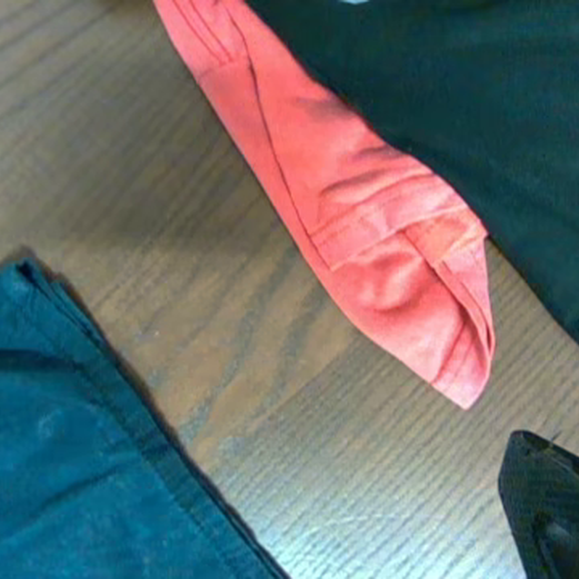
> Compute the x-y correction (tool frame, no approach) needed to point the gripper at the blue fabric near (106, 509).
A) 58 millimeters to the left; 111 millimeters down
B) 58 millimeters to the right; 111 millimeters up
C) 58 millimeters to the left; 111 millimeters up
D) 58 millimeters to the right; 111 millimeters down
A
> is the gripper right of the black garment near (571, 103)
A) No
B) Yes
A
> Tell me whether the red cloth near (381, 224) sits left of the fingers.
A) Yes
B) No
B
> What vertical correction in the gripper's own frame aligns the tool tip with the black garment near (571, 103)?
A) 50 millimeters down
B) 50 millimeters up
B
